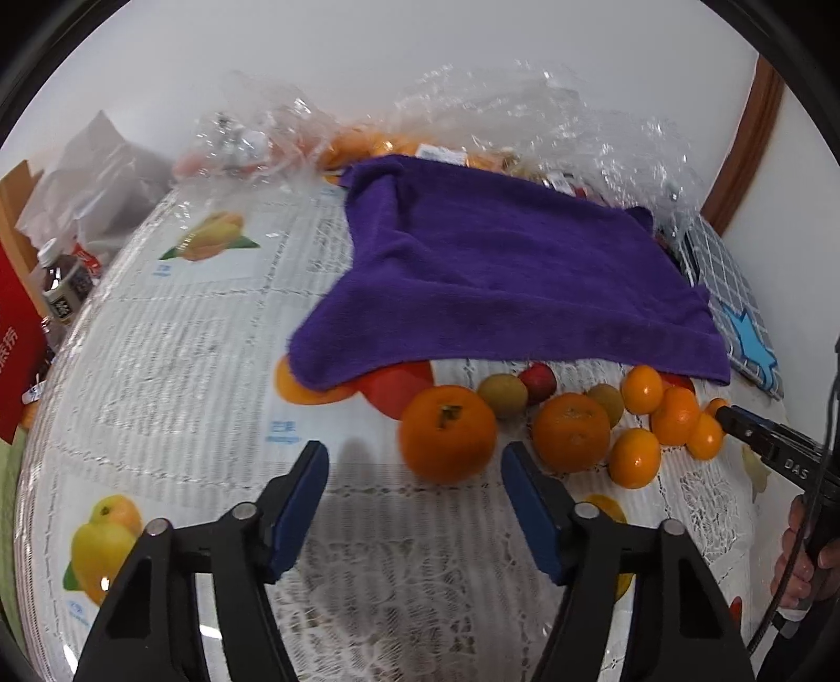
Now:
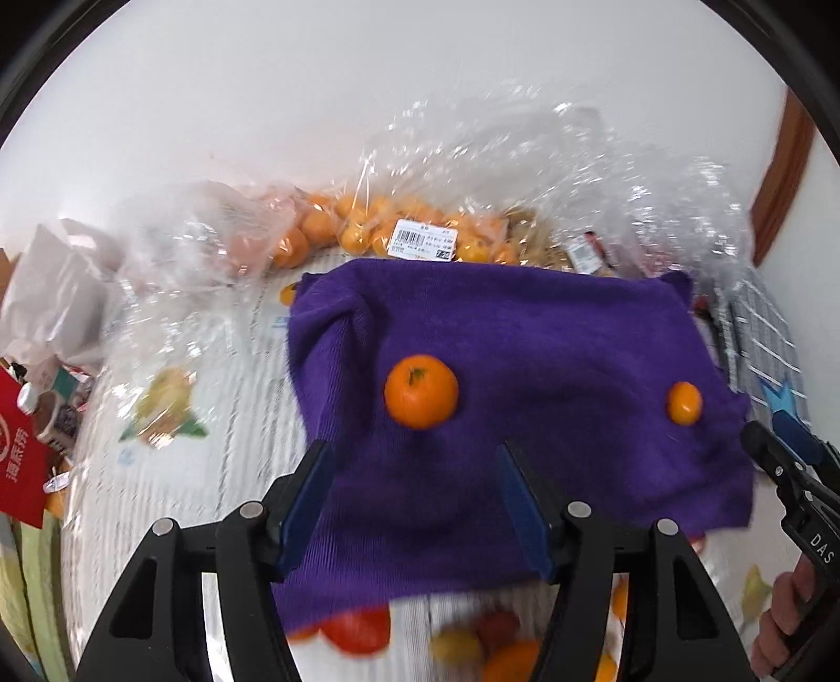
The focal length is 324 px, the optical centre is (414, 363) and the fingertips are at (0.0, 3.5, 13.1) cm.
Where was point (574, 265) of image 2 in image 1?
[554, 188]
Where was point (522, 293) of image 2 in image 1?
[515, 196]
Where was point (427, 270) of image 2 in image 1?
[446, 168]
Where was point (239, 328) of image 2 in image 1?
[289, 191]
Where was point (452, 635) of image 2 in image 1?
[494, 381]
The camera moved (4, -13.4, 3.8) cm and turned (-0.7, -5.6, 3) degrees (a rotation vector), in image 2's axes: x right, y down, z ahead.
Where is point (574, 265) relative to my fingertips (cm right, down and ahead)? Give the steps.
Match in image 1: (554, 188)
Lens distortion: too large to triangulate
Estimated depth ≈ 26.6 cm
Right of the camera ≈ 14.9 cm
Down from the camera ≈ -9.2 cm
From the fingertips = (right, down, depth) - fingertips = (14.9, -9.2, 26.6) - (0.0, 3.5, 13.1) = (14.9, -12.7, 13.5) cm
Between the fingers? no
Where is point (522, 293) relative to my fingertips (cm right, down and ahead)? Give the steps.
Match in image 1: (515, 196)
Lens distortion: too large to triangulate
Estimated depth ≈ 25.4 cm
Right of the camera ≈ 8.9 cm
Down from the camera ≈ -5.8 cm
From the fingertips = (right, down, depth) - fingertips = (8.9, -5.8, 25.4) - (0.0, 3.5, 13.1) = (8.9, -9.3, 12.3) cm
Between the fingers? no
